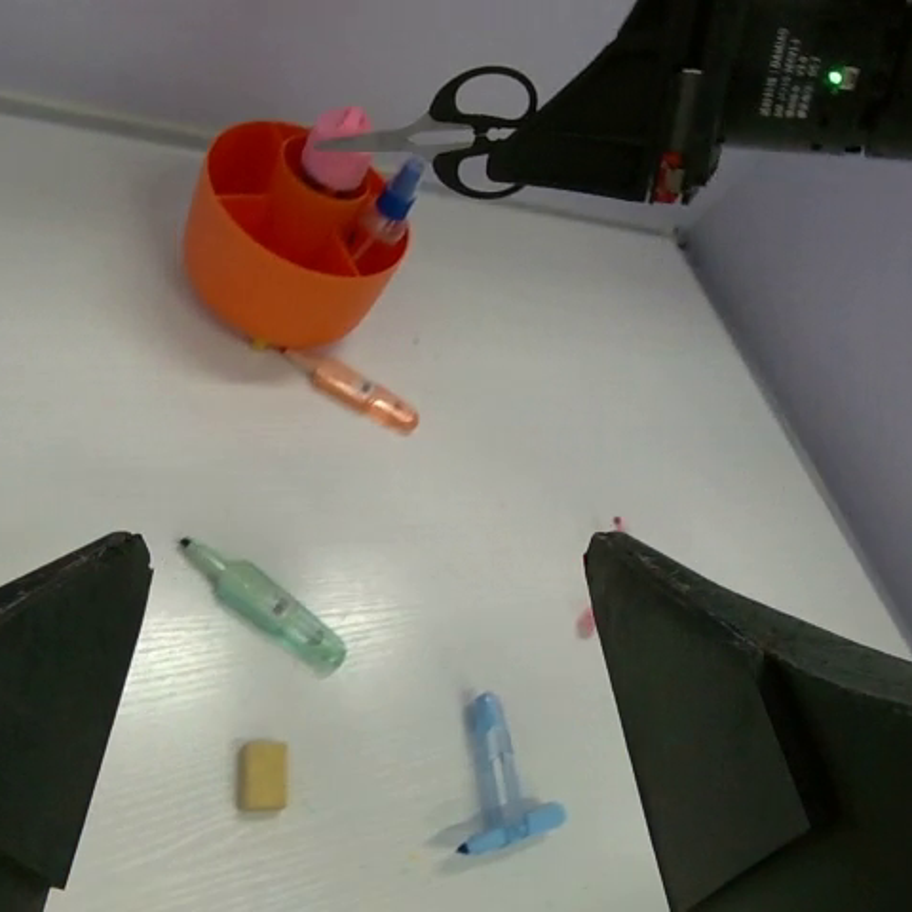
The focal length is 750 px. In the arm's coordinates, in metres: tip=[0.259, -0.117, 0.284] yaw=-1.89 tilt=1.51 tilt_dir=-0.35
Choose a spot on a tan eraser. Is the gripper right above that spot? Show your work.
Tan eraser: pixel (265, 759)
Where the gripper would land: (140, 801)
Gap right in the picture: about 0.059 m
Gap up in the picture: about 0.024 m
Picture right, in the arm's axes = (cos(yaw), sin(yaw)) = (cos(-1.89), sin(-1.89)) = (-0.314, -0.949)
Picture up, in the arm's axes = (-sin(yaw), cos(yaw)) = (0.949, -0.314)
Move = gap right * picture right + gap up * picture up = 0.059 * (-0.314, -0.949) + 0.024 * (0.949, -0.314) = (0.004, -0.064) m
Goal = tip + move = (0.259, -0.117) + (0.004, -0.064) = (0.263, -0.181) m
Distance to move = sqrt(0.004^2 + (-0.064)^2) = 0.064 m
Lined up (within 0.02 m)? 0.064 >= 0.02, so no
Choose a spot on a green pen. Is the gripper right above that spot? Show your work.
Green pen: pixel (244, 588)
Where the gripper would land: (140, 801)
Gap right in the picture: about 0.035 m
Gap up in the picture: about 0.114 m
Picture right, in the arm's axes = (cos(yaw), sin(yaw)) = (cos(-1.89), sin(-1.89)) = (-0.314, -0.949)
Picture up, in the arm's axes = (-sin(yaw), cos(yaw)) = (0.949, -0.314)
Move = gap right * picture right + gap up * picture up = 0.035 * (-0.314, -0.949) + 0.114 * (0.949, -0.314) = (0.097, -0.069) m
Goal = tip + move = (0.259, -0.117) + (0.097, -0.069) = (0.356, -0.186) m
Distance to move = sqrt(0.097^2 + (-0.069)^2) = 0.119 m
Lined up (within 0.02 m)? 0.119 >= 0.02, so no
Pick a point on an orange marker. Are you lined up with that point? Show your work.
Orange marker: pixel (344, 384)
Where the gripper would land: (140, 801)
Gap right in the picture: about 0.090 m
Gap up in the picture: about 0.285 m
Picture right, in the arm's axes = (cos(yaw), sin(yaw)) = (cos(-1.89), sin(-1.89)) = (-0.314, -0.949)
Picture up, in the arm's axes = (-sin(yaw), cos(yaw)) = (0.949, -0.314)
Move = gap right * picture right + gap up * picture up = 0.090 * (-0.314, -0.949) + 0.285 * (0.949, -0.314) = (0.242, -0.175) m
Goal = tip + move = (0.259, -0.117) + (0.242, -0.175) = (0.501, -0.292) m
Distance to move = sqrt(0.242^2 + (-0.175)^2) = 0.299 m
Lined up (within 0.02 m)? 0.299 >= 0.02, so no
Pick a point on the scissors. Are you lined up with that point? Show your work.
Scissors: pixel (447, 156)
Where the gripper would land: (140, 801)
Gap right in the picture: about 0.066 m
Gap up in the picture: about 0.266 m
Picture right, in the arm's axes = (cos(yaw), sin(yaw)) = (cos(-1.89), sin(-1.89)) = (-0.314, -0.949)
Picture up, in the arm's axes = (-sin(yaw), cos(yaw)) = (0.949, -0.314)
Move = gap right * picture right + gap up * picture up = 0.066 * (-0.314, -0.949) + 0.266 * (0.949, -0.314) = (0.232, -0.146) m
Goal = tip + move = (0.259, -0.117) + (0.232, -0.146) = (0.491, -0.263) m
Distance to move = sqrt(0.232^2 + (-0.146)^2) = 0.274 m
Lined up (within 0.02 m)? 0.274 >= 0.02, so no
